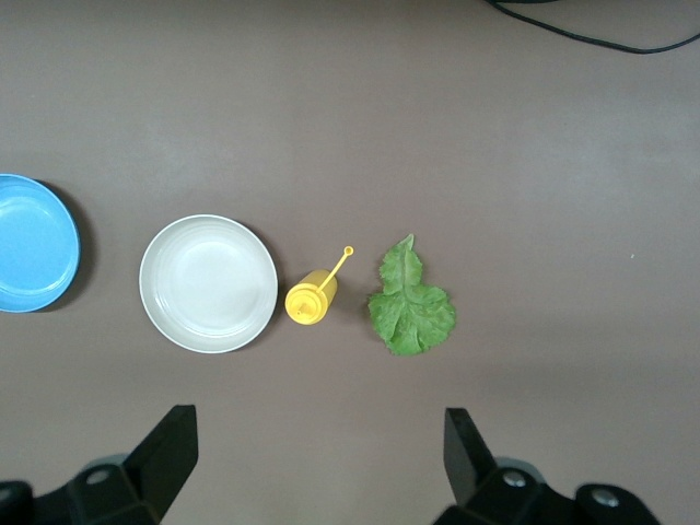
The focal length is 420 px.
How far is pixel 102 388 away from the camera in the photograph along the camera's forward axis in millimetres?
644

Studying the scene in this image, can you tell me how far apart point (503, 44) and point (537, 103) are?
0.091 metres

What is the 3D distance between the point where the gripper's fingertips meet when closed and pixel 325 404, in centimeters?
49.4

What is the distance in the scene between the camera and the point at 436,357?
0.619 m

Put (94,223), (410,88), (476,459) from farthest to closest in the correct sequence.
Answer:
(94,223) → (410,88) → (476,459)

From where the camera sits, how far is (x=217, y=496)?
657 mm

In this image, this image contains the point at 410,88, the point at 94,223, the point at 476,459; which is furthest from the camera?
the point at 94,223

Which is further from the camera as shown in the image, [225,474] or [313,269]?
[225,474]

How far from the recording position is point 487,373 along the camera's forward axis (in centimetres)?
61.8

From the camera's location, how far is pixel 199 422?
2.114 ft

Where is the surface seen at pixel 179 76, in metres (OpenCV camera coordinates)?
(-0.242, -0.263, 0.587)

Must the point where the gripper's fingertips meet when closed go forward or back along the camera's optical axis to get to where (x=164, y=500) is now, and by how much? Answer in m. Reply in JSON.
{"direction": "back", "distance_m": 0.040}

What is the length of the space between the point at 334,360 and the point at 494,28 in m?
0.512

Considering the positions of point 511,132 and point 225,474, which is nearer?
point 511,132

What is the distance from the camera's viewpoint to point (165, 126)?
59.6cm

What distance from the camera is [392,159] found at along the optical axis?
1.932 feet

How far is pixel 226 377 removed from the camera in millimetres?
635

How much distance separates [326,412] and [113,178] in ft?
1.524

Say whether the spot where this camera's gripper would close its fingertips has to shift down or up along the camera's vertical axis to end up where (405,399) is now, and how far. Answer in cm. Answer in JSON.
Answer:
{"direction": "down", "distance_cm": 14.2}

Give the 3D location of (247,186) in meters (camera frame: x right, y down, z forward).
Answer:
(-0.149, -0.111, 0.601)

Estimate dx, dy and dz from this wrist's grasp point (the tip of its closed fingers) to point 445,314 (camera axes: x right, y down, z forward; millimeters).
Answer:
(142, 11, 435)

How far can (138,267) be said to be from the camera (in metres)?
0.622

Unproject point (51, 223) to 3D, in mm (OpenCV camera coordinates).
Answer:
(-436, -59, 607)

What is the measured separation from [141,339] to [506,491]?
2.110ft

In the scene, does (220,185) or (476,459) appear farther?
(220,185)

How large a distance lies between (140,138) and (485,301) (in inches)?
21.46

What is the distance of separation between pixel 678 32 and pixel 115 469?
75.5 centimetres
